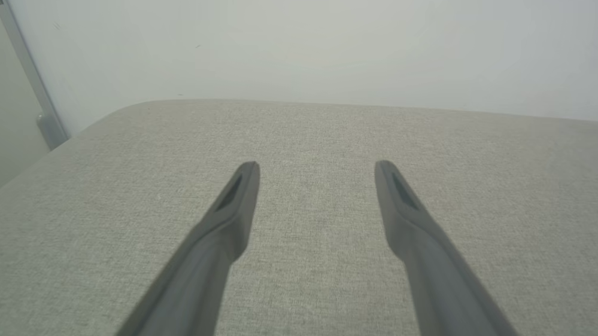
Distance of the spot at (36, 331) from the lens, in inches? Approximately 8 in.
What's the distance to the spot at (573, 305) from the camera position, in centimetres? Approximately 18 cm.
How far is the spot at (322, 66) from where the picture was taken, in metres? Approximately 0.61 m.
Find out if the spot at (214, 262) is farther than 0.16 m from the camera No.
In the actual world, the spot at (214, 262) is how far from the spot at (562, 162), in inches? Approximately 16 in.
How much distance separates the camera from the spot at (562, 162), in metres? Approximately 0.31 m.
